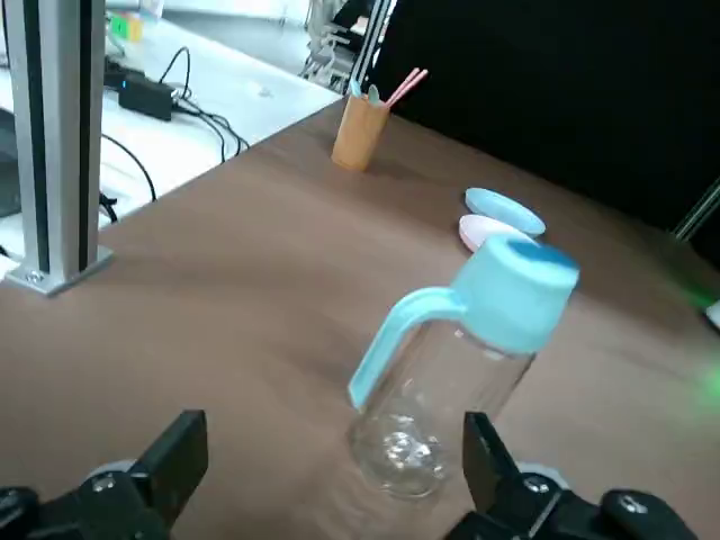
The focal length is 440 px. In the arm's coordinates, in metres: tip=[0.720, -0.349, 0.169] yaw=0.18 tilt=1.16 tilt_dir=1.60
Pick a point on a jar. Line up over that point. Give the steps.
Jar: at (433, 422)
Going straight down, the gripper lands: below the image
Gap right in the image: about 0.092 m
Gap up in the image: about 0.095 m
Image right, in the arm's axes = (cos(yaw), sin(yaw)) = (cos(0.18), sin(0.18)) = (0.984, 0.179)
Image up, in the arm's axes = (-sin(yaw), cos(yaw)) = (-0.179, 0.984)
Move = gap right * image right + gap up * image up = 0.092 * (0.984, 0.179) + 0.095 * (-0.179, 0.984) = (0.074, 0.110) m
New position = tip + move = (0.720, -0.349) + (0.074, 0.110) = (0.794, -0.239) m
Distance to move = sqrt(0.074^2 + 0.110^2) = 0.133 m
Lined up to begin with (within 0.02 m)? 0.133 >= 0.02, so no
